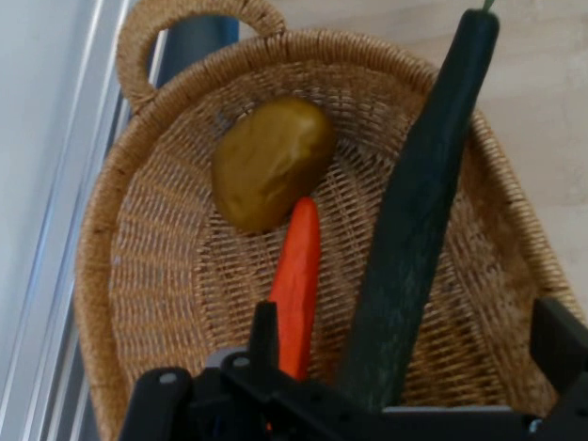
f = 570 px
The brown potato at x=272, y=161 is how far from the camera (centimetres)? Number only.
34.3
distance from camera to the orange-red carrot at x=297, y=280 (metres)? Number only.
0.349
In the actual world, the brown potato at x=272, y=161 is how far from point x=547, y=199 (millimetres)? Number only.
165
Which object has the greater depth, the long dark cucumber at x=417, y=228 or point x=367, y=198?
point x=367, y=198
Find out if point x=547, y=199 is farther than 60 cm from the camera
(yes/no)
No
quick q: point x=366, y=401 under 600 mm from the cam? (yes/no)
Yes
